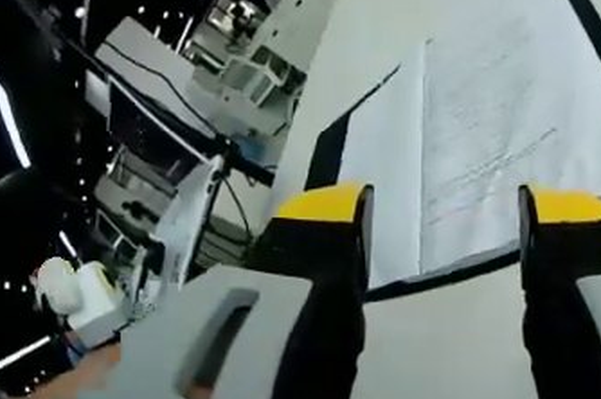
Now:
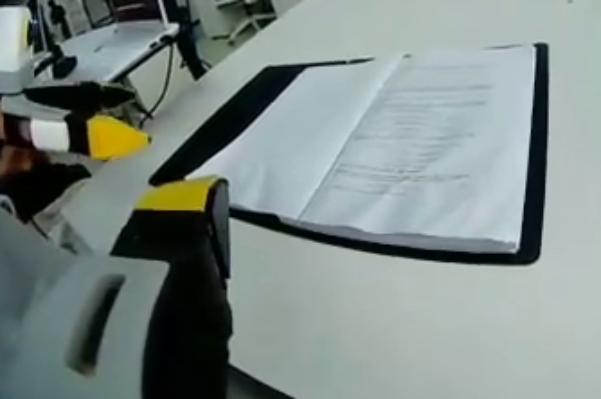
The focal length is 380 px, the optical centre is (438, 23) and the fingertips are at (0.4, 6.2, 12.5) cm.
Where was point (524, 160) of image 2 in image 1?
out of view
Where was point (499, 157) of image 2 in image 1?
[574, 86]
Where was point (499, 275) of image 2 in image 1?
out of view
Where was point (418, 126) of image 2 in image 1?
[478, 105]
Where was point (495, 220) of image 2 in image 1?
out of view
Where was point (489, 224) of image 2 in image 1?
out of view
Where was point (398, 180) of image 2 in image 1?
[490, 175]
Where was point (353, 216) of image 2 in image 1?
[469, 240]
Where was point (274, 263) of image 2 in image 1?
[414, 331]
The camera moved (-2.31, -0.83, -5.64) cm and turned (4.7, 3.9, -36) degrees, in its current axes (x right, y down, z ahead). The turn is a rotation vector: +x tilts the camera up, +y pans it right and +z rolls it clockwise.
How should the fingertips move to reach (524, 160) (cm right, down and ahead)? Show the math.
Same point in image 1: out of view, so can't triangulate
Depth by eye ≈ 29.7 cm
Right of the camera ≈ 7.2 cm
Down from the camera ≈ 11.5 cm
Offset = (right, down, depth) − fingertips = (7.2, 11.5, 29.7) − (0.4, 6.2, 12.5) = (6.8, 5.3, 17.2) cm
Between the fingers? no
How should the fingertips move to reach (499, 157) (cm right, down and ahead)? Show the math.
Same point in image 1: (574, 86)
Lens distortion: small
Without the rotation = (574, 86) rotated by (-4.7, -3.9, 36) degrees = (478, 176)
Parallax in x = 478 − 499 = -21 px
Pixels from centre = 478 − 438 = 40 px
Depth = (focal length × move right − pixels from centre × move ahead) / parallax = (380 × (-2.31) − 40 × (-5.64)) / (-21) = (-877.8 − (-225.6)) / (-21) = -652.2 / (-21) = 31.1 cm
Right of the camera ≈ 5.2 cm
Down from the camera ≈ 11.5 cm
Offset = (right, down, depth) − fingertips = (5.2, 11.5, 31.1) − (0.4, 6.2, 12.5) = (4.8, 5.3, 18.6) cm
Between the fingers? no
